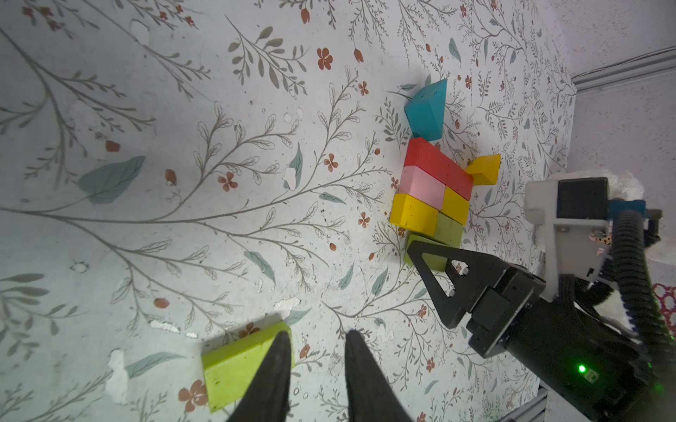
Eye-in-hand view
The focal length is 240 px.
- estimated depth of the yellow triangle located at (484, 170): 30.0 cm
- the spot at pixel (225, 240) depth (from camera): 16.1 cm
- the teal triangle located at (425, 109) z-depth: 23.3 cm
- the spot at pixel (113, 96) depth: 12.8 cm
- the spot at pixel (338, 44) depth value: 20.2 cm
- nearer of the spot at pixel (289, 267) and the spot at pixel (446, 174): the spot at pixel (289, 267)
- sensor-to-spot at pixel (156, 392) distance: 14.4 cm
